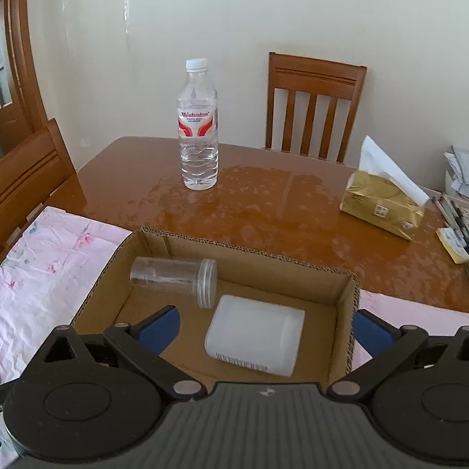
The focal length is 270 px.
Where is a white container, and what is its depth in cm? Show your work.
Position in the image: (251, 334)
Opposite edges: (209, 326), (299, 344)
Size in the image = √((299 − 209)² + (344 − 326)²) = 92 px
Actual size ≈ 8.3 cm
Depth = focal length × actual size ÷ size in the image = 270 × 8.3 ÷ 92 = 24.4 cm
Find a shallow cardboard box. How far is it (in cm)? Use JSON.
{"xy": [327, 293], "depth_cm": 28.7}
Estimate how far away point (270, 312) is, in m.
0.25
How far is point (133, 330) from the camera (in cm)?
9.2
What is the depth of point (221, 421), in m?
0.04
